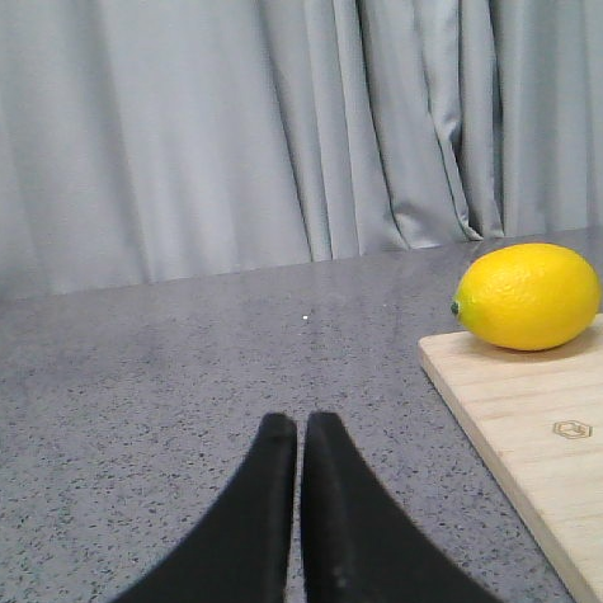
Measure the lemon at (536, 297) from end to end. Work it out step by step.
Physical size ≈ 7.9 cm
Edges: (461, 280), (597, 311)
Size in pixels = √((597 − 461)² + (311 − 280)²) = 139 px
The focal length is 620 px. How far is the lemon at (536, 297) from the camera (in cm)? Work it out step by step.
Depth = focal length × physical size / size in pixels = 620 × 7.9 / 139 = 35.2 cm
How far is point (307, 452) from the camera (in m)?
0.098
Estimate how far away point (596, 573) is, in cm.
21.0
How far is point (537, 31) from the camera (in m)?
0.690
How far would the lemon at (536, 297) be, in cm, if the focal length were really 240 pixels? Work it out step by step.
Depth = focal length × physical size / size in pixels = 240 × 7.9 / 139 = 13.6 cm
